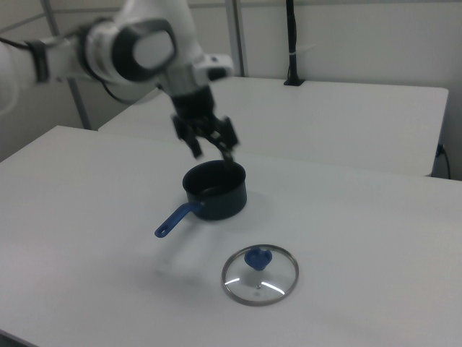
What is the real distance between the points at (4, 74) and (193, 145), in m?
0.417
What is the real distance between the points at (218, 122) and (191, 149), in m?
0.133
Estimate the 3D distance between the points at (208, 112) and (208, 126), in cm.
2.5
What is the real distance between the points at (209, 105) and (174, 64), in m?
0.102
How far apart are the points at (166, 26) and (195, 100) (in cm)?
14.1
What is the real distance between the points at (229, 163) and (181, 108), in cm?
13.9
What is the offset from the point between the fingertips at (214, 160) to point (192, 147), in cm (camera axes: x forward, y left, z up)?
1.0, 4.4, 2.5
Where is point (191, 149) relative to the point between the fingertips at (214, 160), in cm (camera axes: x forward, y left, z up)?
1.1, 4.6, 2.2
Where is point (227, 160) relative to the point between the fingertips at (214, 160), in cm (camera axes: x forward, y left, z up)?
-4.5, -2.6, -0.3
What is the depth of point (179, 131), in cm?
87.5
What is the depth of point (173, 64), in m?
0.720
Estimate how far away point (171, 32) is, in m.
0.682
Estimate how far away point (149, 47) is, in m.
0.650
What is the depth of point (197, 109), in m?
0.773
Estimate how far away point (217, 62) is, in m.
0.738
